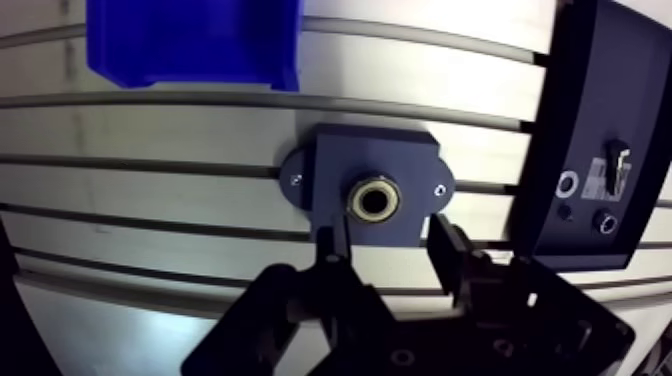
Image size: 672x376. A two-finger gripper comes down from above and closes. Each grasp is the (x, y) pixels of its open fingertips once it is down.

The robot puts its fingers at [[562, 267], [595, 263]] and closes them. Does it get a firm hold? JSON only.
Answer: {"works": false, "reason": "misses"}

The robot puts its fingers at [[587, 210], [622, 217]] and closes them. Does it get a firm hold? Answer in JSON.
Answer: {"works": true}

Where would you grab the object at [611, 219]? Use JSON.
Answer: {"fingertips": [[582, 217], [621, 222]]}

